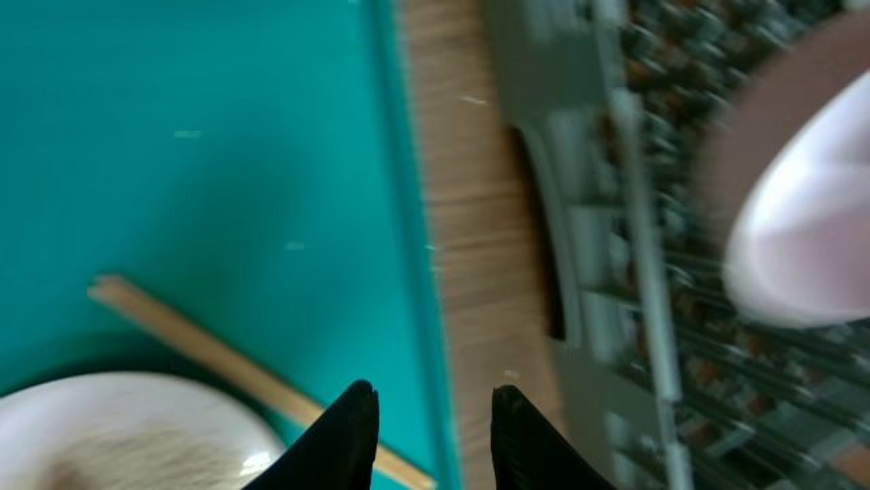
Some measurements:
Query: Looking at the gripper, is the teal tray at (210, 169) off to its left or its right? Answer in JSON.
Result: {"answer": "left"}
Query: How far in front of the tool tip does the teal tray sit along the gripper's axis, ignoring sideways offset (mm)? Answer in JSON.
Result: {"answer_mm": 155}
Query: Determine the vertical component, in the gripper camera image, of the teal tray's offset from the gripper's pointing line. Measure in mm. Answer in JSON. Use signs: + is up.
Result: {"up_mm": 7}
